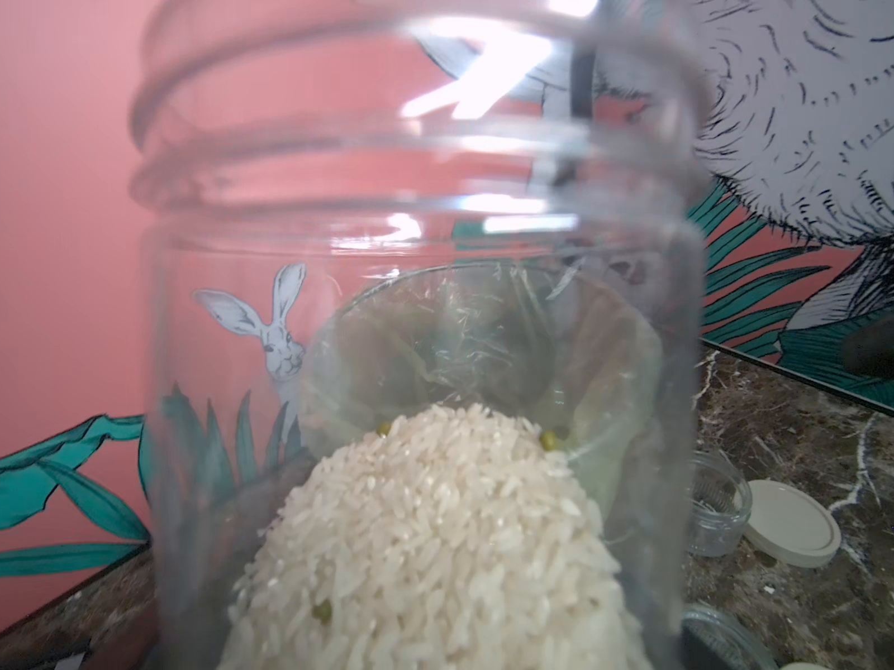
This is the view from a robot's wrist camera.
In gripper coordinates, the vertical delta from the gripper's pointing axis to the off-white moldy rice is 3.5 cm up.
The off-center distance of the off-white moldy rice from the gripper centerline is 0.6 cm right.
